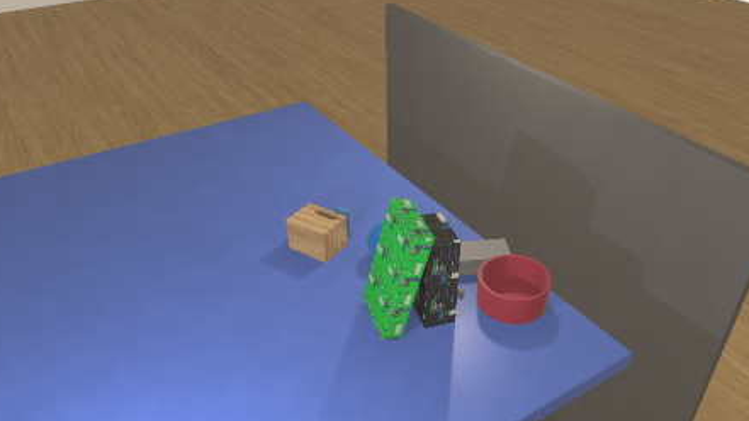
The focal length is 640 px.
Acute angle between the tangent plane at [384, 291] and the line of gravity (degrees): 15
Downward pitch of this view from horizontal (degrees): 33
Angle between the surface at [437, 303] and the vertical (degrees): 0
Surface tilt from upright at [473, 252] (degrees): 88
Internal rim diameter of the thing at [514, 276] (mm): 103
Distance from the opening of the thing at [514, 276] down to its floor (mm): 46
